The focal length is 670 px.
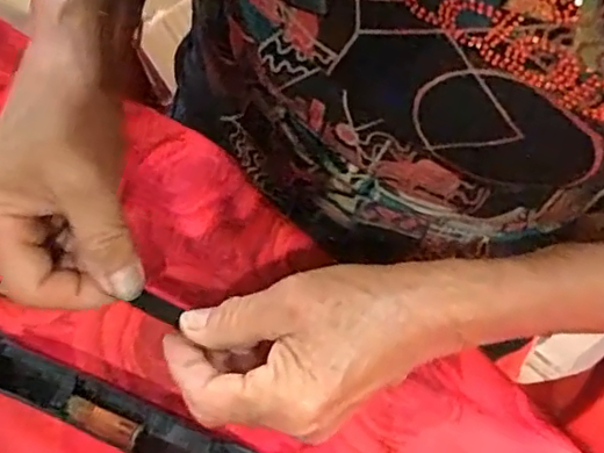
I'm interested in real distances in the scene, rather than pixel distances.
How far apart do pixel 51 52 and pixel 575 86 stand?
208 millimetres

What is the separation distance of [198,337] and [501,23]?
172 mm

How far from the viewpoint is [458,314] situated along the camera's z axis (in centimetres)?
26.4

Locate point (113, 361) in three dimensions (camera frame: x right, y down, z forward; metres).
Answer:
(-0.096, 0.070, 0.346)

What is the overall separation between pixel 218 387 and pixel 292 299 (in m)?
0.046

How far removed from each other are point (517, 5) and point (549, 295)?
12.8 centimetres

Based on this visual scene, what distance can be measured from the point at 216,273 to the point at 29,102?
0.430 feet

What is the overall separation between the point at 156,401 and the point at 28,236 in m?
0.106

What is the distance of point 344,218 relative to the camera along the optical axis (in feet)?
1.240

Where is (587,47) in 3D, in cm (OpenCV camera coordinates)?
(8.6, -5.4, 20.0)

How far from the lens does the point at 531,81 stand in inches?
8.76

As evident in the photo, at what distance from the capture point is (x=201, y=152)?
43.9cm

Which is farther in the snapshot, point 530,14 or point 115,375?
point 115,375

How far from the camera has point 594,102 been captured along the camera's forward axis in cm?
21.5

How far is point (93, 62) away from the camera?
0.294m

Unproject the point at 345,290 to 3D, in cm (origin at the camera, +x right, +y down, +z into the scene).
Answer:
(1.8, 2.6, 26.2)

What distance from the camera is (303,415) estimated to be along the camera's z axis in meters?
0.246

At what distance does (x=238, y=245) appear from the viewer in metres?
0.380

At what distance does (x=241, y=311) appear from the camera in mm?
276
